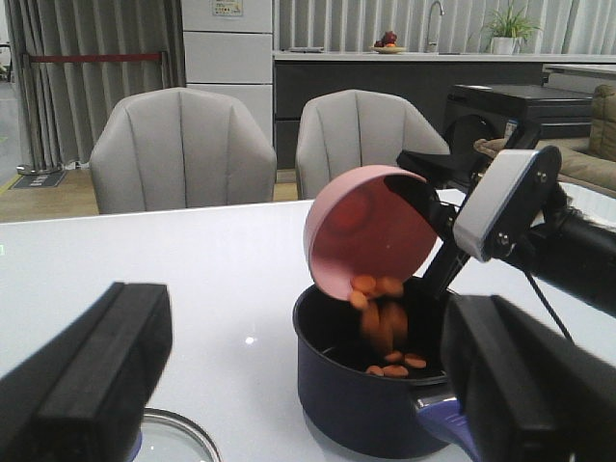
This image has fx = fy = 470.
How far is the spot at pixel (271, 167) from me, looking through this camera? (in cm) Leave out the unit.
128.9
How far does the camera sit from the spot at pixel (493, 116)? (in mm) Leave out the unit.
2101
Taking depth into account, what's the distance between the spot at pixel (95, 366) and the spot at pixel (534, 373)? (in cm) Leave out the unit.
6.6
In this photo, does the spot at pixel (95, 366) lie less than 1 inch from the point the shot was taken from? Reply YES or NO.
NO.
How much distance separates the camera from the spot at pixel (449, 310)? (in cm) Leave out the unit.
10.0
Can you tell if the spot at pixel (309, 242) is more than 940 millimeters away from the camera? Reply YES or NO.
NO.
